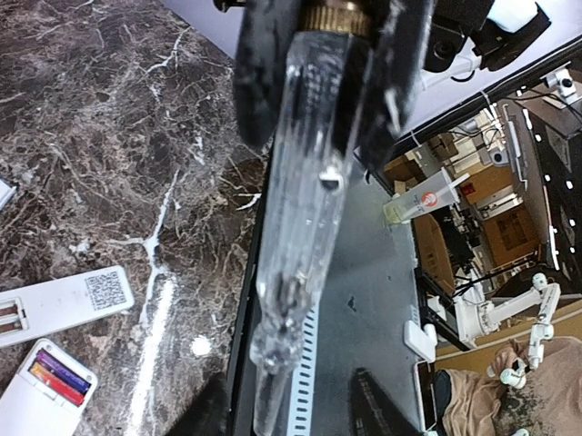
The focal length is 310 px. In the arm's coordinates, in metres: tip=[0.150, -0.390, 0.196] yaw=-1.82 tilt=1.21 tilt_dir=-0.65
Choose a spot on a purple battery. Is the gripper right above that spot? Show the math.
Purple battery: pixel (63, 373)
Where the gripper would land: (122, 386)
Error right in the image: about -0.050 m
Error up in the image: about -0.003 m
Image right, in the arm's axes = (cos(yaw), sin(yaw)) = (cos(-1.82), sin(-1.82)) = (-0.247, -0.969)
Image up, in the arm's axes = (-sin(yaw), cos(yaw)) = (0.969, -0.247)
Move = error right * image right + error up * image up = -0.050 * (-0.247, -0.969) + (-0.003) * (0.969, -0.247) = (0.009, 0.049) m
Goal = tip + move = (0.150, -0.390) + (0.009, 0.049) = (0.159, -0.341) m
Length of the move = sqrt(0.009^2 + 0.049^2) = 0.050 m
Lined up (within 0.02 m)? 0.050 >= 0.02, so no
